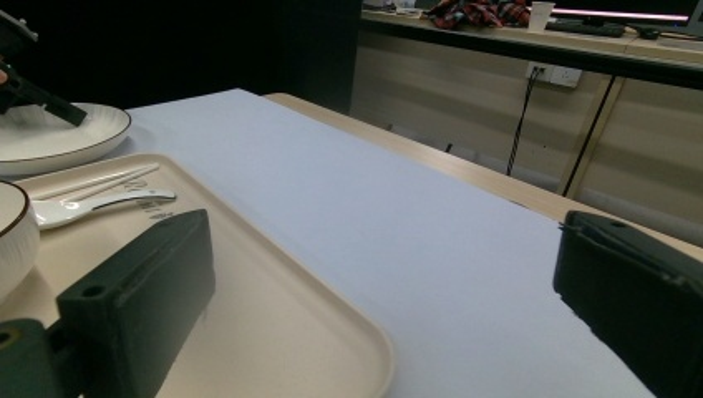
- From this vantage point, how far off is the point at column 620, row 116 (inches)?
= 48.3
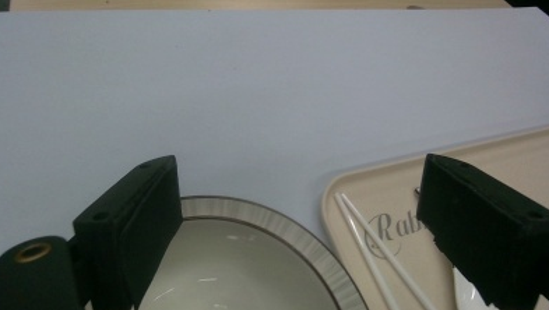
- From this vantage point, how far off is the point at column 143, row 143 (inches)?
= 9.2
